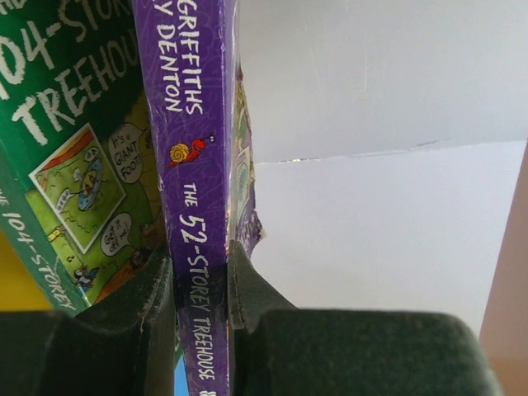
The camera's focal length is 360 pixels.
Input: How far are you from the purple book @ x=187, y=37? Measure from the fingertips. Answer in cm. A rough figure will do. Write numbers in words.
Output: nine centimetres
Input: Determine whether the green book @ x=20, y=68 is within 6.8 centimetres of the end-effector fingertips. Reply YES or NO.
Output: NO
